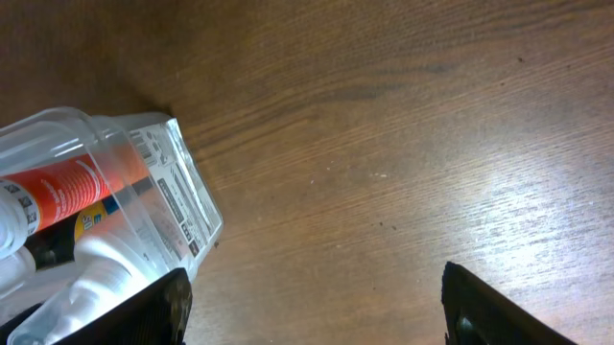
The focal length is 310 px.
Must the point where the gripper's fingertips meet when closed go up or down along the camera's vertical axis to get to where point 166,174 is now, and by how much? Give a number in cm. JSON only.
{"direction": "up", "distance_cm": 3.3}

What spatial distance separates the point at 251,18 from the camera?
0.219 metres

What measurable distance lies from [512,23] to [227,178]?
9.11 inches

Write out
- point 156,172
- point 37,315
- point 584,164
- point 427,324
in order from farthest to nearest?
point 427,324 → point 584,164 → point 156,172 → point 37,315

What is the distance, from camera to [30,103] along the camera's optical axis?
25.5cm

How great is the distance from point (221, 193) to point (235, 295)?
10.3cm

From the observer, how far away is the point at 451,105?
0.221 m

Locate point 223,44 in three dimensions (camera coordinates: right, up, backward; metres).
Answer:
(-0.059, 0.092, -0.226)

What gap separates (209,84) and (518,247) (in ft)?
0.904

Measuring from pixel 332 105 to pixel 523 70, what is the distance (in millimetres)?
132

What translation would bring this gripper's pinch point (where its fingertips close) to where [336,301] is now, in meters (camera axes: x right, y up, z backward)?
(0.029, -0.083, -0.187)

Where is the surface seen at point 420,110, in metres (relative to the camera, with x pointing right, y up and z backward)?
(0.084, 0.044, -0.225)

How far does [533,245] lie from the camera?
24.6cm

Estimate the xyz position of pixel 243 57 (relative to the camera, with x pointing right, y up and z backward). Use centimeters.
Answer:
(-4.5, 8.3, -22.7)

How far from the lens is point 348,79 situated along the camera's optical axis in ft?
0.734

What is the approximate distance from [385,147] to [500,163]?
86mm

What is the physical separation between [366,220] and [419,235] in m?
0.045

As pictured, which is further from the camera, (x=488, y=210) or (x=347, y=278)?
(x=347, y=278)

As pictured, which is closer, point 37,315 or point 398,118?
point 37,315

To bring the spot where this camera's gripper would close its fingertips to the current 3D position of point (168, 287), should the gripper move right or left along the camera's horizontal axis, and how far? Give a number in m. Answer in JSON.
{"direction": "left", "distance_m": 0.034}

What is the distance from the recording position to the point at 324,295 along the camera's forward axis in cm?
28.1

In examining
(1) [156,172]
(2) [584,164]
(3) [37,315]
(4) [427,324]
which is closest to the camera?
(3) [37,315]

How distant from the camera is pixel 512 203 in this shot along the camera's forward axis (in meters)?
0.238

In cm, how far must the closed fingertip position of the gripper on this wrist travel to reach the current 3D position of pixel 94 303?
12.0

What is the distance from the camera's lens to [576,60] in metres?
0.205

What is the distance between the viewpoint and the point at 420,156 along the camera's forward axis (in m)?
0.235

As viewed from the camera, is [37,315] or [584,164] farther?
[584,164]
